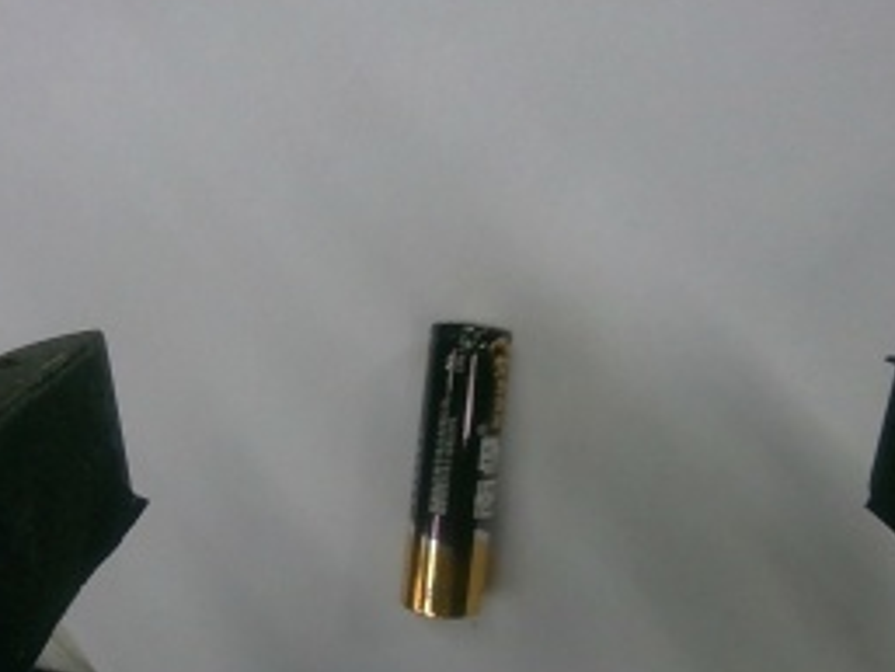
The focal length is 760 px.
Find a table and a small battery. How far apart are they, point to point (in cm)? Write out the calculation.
Table: pixel (677, 144), depth ≈ 13.0 cm
Small battery: pixel (457, 468), depth ≈ 12.5 cm
Gap across the image ≈ 6.7 cm
Depth gap = 13.0 - 12.5 = 0.5 cm
Distance = sqrt(gap across the image^2 + depth gap^2) = sqrt(6.7^2 + 0.5^2) = 6.7 cm
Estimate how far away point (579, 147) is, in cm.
13.4
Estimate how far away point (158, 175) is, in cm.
15.2
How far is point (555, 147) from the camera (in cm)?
13.4
